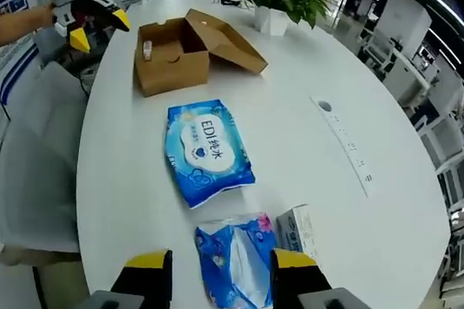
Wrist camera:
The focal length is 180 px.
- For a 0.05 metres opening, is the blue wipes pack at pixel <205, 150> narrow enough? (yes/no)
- no
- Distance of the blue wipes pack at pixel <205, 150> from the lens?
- 27.8 centimetres
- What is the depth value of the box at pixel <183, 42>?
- 49.1 centimetres
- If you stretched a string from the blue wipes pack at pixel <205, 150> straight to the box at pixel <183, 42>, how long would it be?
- 46.3 centimetres
